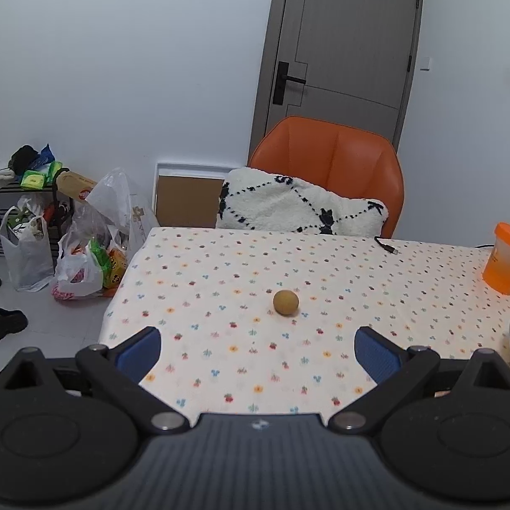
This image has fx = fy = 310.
(1) Any idea how wide the tan round fruit at (286, 302) is (mm)? Answer in JSON.
Solution: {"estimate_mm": 27}
